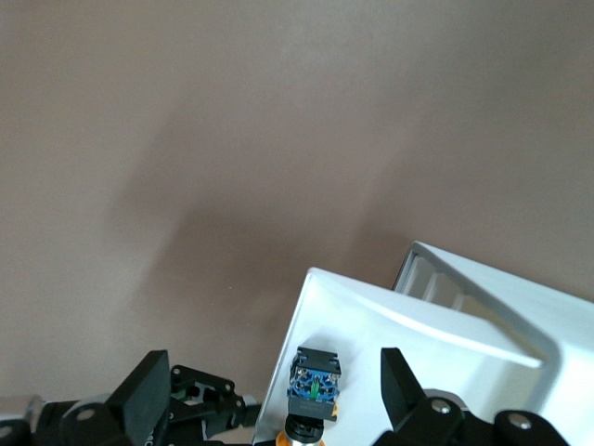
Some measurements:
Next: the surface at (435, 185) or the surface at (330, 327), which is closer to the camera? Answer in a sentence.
That's the surface at (330, 327).
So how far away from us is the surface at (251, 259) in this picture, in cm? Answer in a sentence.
I'd say 48.4 cm.
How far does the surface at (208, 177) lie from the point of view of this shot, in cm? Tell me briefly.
Around 46.1 cm.
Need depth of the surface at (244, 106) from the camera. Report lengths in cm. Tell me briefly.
About 44.4 cm.
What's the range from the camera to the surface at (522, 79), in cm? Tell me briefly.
About 44.1 cm.
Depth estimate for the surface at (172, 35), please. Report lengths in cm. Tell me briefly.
Looks like 42.6 cm.
